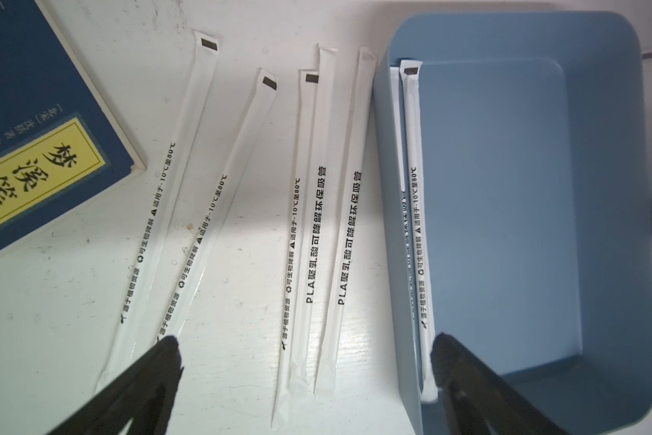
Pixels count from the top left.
viewer distance to the blue book	14.8 cm
the shallow blue-grey plastic storage box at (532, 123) height off gripper centerline, wrist view	up by 5.0 cm
the yellow label forward distance from tips along the approach axis	7.4 cm
L/R of the shallow blue-grey plastic storage box w.r.t. gripper	right
